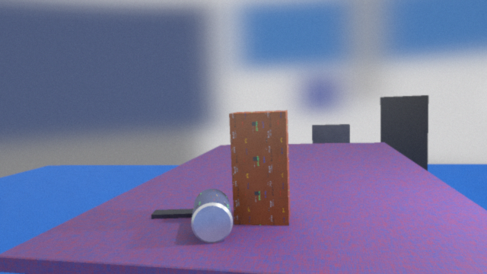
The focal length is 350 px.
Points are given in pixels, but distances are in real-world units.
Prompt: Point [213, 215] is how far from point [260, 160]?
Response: approximately 5.7in

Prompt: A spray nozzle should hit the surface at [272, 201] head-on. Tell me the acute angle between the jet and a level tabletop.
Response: approximately 0°

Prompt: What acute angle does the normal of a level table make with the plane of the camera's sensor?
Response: approximately 6°

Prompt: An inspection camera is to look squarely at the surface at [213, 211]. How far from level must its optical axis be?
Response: approximately 0°

